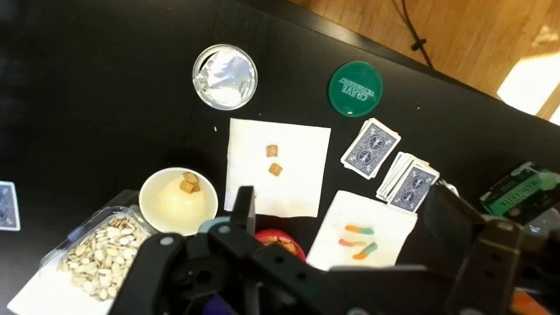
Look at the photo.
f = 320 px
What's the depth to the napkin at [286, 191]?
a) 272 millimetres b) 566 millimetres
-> b)
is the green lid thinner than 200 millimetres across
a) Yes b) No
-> a)
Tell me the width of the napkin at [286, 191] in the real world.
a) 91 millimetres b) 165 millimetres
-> b)
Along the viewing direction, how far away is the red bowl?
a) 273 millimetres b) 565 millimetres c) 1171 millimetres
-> b)
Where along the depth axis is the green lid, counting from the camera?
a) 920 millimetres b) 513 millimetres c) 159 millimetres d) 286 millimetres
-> b)
